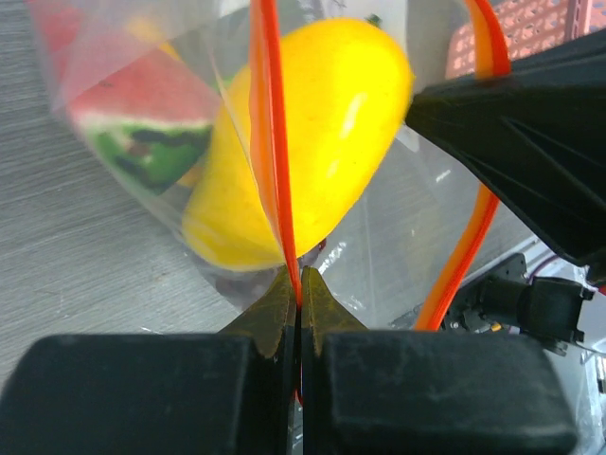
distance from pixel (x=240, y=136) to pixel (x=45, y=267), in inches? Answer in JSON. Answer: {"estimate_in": 9}
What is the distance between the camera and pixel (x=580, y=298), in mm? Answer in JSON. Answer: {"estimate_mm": 417}
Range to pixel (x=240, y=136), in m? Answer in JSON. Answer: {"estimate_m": 0.14}
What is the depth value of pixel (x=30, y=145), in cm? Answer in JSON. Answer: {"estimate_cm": 28}
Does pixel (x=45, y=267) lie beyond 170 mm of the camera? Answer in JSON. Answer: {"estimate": true}
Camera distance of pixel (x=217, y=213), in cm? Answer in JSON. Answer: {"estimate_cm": 16}
